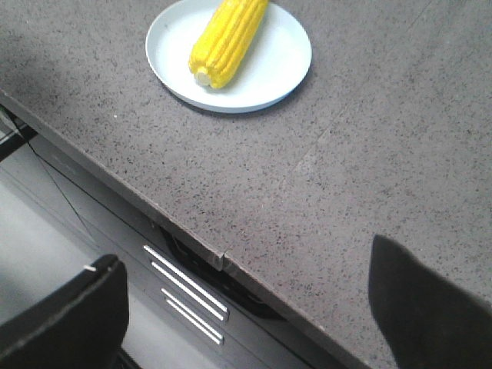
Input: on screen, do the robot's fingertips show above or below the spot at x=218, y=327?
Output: In the image, the robot's fingertips are above the spot at x=218, y=327.
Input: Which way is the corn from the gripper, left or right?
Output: Confirmed: left.
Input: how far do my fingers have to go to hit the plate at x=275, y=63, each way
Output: The move is 31 millimetres right, 38 millimetres up and 359 millimetres forward.
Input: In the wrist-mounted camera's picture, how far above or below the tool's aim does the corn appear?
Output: Around 55 millimetres up, I think.
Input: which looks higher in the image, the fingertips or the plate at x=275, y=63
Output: In the image, the plate at x=275, y=63 appears higher than the fingertips.
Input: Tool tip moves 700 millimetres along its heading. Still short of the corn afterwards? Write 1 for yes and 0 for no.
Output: 0
